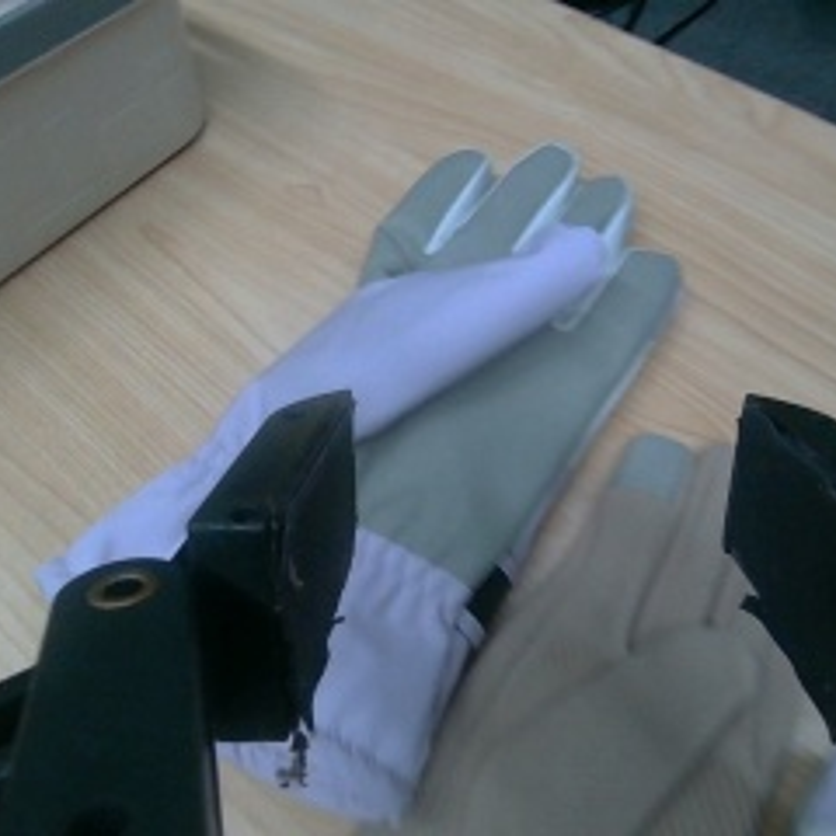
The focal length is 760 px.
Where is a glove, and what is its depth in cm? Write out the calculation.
Pixel: (614, 733)
Opposite edges: (502, 615), (790, 730)
Apparent size = sqrt((790 - 502)**2 + (730 - 615)**2) = 310 px
Actual size ~ 8.5 cm
Depth = focal length * actual size / apparent size = 760 * 8.5 / 310 = 20.8 cm
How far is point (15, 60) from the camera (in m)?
0.246
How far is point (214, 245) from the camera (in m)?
0.309
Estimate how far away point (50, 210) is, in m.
0.294
